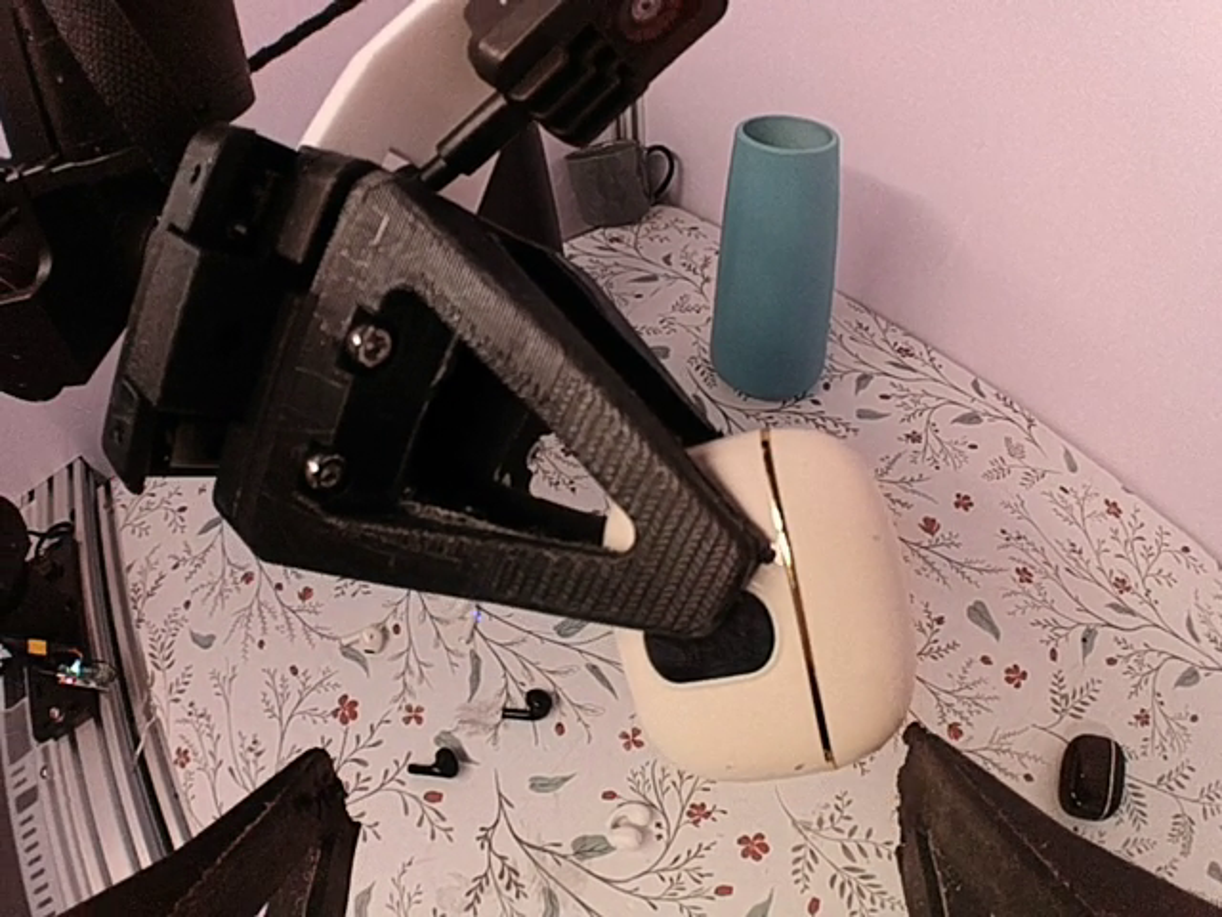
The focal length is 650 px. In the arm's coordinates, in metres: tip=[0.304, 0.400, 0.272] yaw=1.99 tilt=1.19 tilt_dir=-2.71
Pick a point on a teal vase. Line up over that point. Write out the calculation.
Teal vase: at (783, 199)
Going straight down, the gripper lands at: (648, 897)
Gap right in the image ≈ 0.112 m
Gap up in the image ≈ 0.362 m
Image right, in the arm's axes = (cos(yaw), sin(yaw)) = (cos(1.99), sin(1.99)) = (-0.407, 0.913)
Image up, in the arm's axes = (-sin(yaw), cos(yaw)) = (-0.913, -0.407)
Move = gap right · image right + gap up · image up = 0.112 · (-0.407, 0.913) + 0.362 · (-0.913, -0.407) = (-0.376, -0.045) m
Target = tip + move = (0.304, 0.400) + (-0.376, -0.045) = (-0.072, 0.355) m
Length of the move = √((-0.376)² + (-0.045)²) = 0.379 m
Already lined up (within 0.02 m)? 0.379 ≥ 0.02, so no
